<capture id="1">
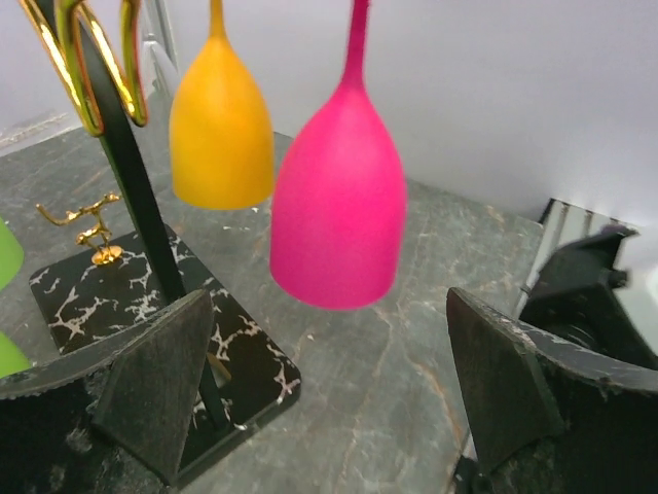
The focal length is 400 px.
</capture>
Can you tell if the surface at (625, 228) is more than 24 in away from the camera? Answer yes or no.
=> no
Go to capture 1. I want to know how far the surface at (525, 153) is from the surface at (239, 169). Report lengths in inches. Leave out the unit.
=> 16.1
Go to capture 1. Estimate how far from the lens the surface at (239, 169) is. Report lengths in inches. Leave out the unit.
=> 11.7
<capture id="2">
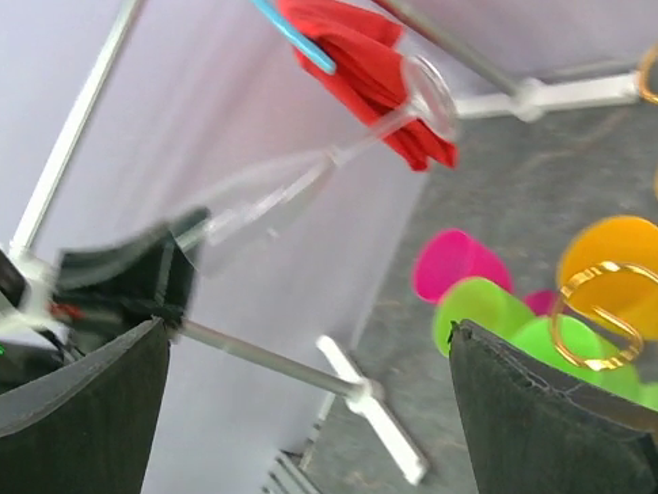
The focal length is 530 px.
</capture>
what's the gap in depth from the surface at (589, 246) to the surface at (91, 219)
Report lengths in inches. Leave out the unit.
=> 13.9
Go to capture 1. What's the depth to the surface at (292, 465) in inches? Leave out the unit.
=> 11.2
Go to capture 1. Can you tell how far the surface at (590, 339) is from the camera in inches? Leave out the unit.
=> 8.6
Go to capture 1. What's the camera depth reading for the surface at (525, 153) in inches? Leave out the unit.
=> 21.1
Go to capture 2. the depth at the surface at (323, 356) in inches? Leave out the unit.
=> 38.7
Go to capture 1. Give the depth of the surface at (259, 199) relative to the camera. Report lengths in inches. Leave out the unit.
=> 12.7
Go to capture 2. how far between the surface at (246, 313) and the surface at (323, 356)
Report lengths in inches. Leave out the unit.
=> 6.9
